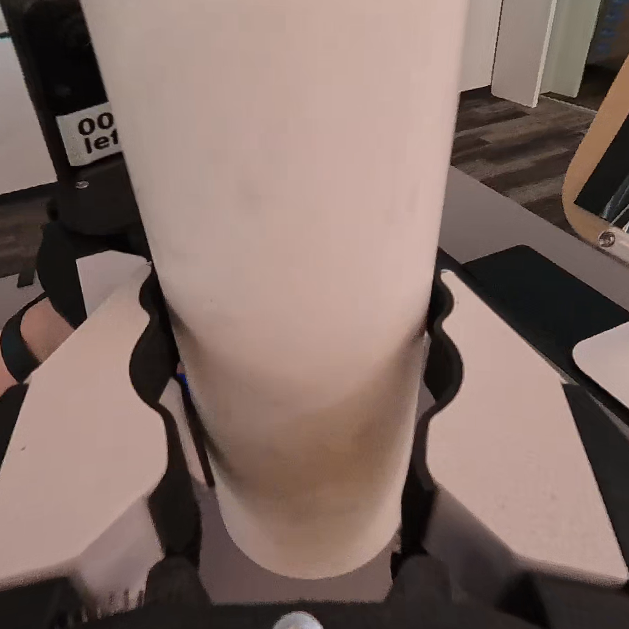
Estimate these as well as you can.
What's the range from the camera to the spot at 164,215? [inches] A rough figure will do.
4 inches
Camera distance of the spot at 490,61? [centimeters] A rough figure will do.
329 centimeters
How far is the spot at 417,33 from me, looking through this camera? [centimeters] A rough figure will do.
8 centimeters
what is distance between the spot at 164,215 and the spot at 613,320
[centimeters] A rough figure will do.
53 centimeters
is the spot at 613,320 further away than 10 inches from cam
Yep
